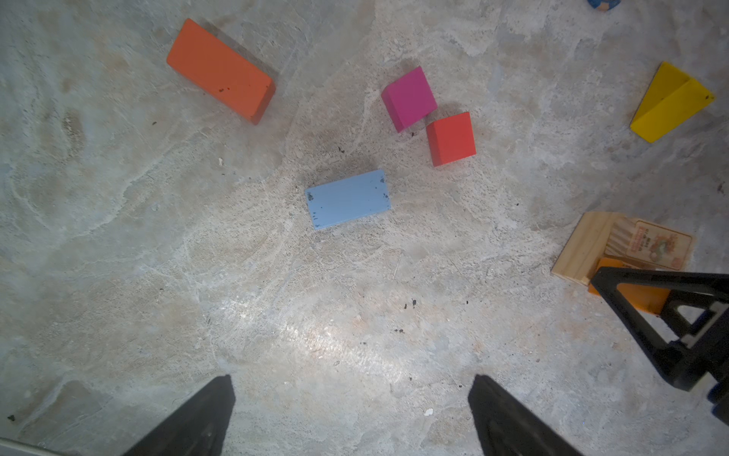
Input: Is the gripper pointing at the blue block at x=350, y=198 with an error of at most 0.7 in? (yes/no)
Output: no
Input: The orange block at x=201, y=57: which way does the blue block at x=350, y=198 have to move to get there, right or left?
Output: left
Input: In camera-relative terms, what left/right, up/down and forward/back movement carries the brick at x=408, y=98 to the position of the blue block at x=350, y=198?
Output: left by 1.7 in, down by 2.6 in, forward by 0.2 in
